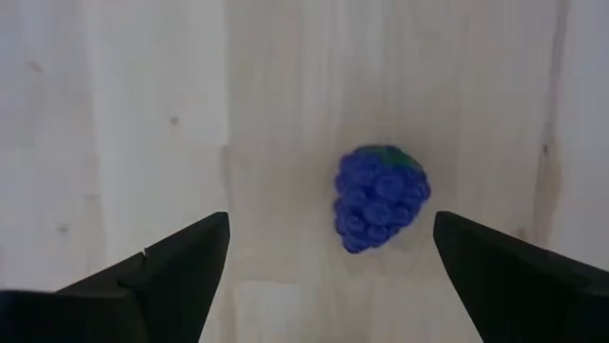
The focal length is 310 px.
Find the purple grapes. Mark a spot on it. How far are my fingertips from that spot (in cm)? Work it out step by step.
Where the fingertips would meet: pixel (335, 228), depth ≈ 11.0 cm
Purple grapes: pixel (381, 194), depth ≈ 16.2 cm
Ahead = object depth - fingertip depth = 16.2 - 11.0 = 5.2 cm
Right of the fingertips ≈ 2.9 cm
Down from the fingertips ≈ -0.9 cm
Distance = √(ahead² + right² + down²) = √(5.2² + 2.9² + (-0.9)²) = 6.0 cm
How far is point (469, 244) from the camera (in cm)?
8.8
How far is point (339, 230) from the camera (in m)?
0.177
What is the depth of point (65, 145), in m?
0.217
